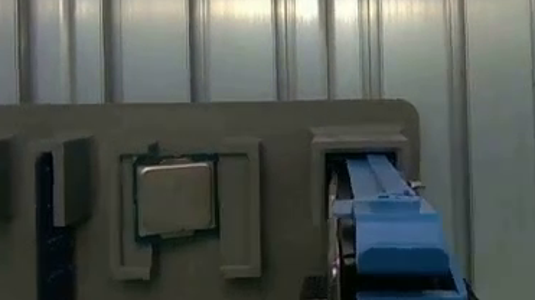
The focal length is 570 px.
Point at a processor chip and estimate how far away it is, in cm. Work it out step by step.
Pixel: (173, 195)
Endpoints: (136, 200), (214, 197)
Span in pixels = sqrt((214 - 136)^2 + (200 - 197)^2) = 78 px
True span ≈ 3.3 cm
Depth = focal length * true span / span in pixels = 570 * 3.3 / 78 = 24.1 cm
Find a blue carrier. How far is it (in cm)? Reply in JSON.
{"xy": [387, 228], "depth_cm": 12.6}
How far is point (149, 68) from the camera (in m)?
0.27
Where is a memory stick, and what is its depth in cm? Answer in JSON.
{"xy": [54, 299], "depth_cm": 24.2}
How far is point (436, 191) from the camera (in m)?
0.27
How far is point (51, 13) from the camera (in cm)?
26.6
